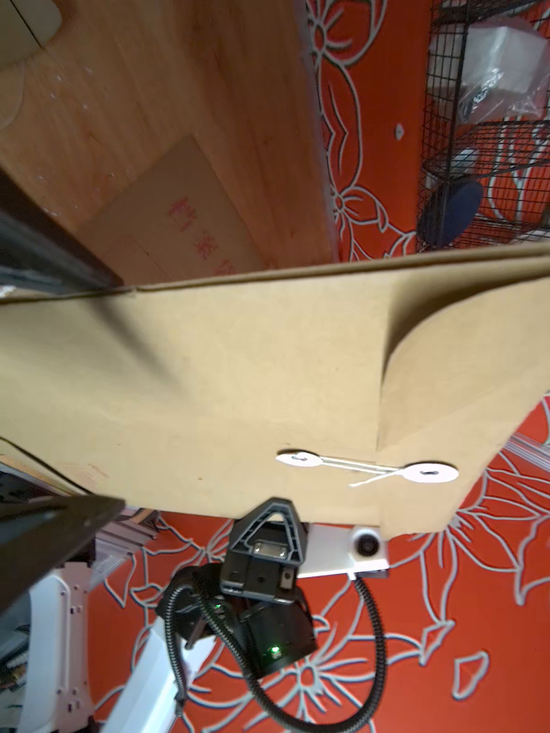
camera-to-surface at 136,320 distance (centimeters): 10.4
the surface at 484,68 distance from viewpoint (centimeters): 27.9
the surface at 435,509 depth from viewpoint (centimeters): 22.2
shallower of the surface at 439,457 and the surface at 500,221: surface at 439,457
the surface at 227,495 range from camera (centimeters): 24.4
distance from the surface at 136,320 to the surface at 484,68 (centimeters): 35.9
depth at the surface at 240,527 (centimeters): 26.0
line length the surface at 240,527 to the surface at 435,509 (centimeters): 15.1
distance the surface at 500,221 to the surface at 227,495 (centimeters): 51.7
